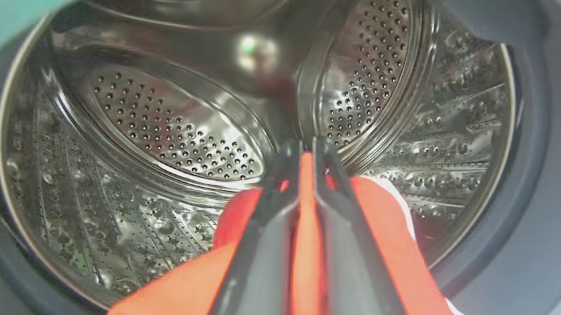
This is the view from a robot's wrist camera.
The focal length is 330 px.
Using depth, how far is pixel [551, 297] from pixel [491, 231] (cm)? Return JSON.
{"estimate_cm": 6.8}
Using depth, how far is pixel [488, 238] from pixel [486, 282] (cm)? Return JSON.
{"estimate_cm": 3.4}
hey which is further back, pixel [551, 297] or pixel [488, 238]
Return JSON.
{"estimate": "pixel [488, 238]"}
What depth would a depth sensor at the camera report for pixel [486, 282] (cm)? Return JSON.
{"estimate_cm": 24.4}
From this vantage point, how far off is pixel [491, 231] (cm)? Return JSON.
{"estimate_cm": 25.5}
